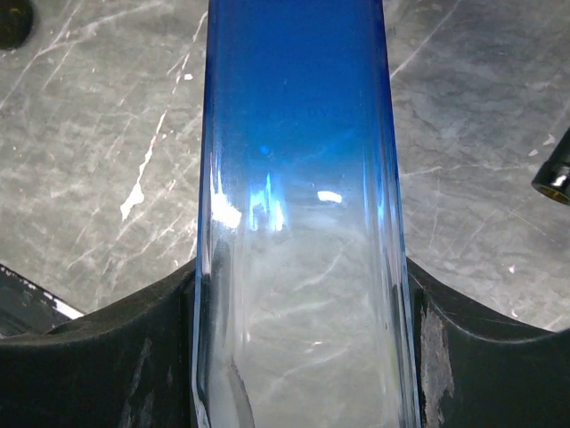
The spot at pixel (354, 250) vs the spot at pixel (166, 209): is the first one farther from the camera? (Y/N)
Answer: N
The spot at pixel (215, 178) vs the spot at pixel (152, 346): is the first one farther from the camera? (Y/N)
Answer: Y
What's the distance from my viewpoint to the spot at pixel (264, 291), in centimeters?
Answer: 10.3cm
Determine whether the spot at pixel (253, 344) is positioned at a distance of less than 16cm from the camera. (Y/N)
Answer: Y
Give me the direct distance from the spot at pixel (253, 344) to the spot at pixel (152, 346). I need it in centimeters.
Answer: 2.5cm
distance from camera to the spot at pixel (249, 281), in centimeters?
Answer: 10.4cm
What's the length of the vector from the spot at pixel (166, 209) to the spot at pixel (215, 178), in centimeters?
Answer: 28.4cm
Report the point-to-point distance between the spot at pixel (354, 250) and the spot at pixel (249, 281). I need it in centimeters.
Answer: 2.9cm
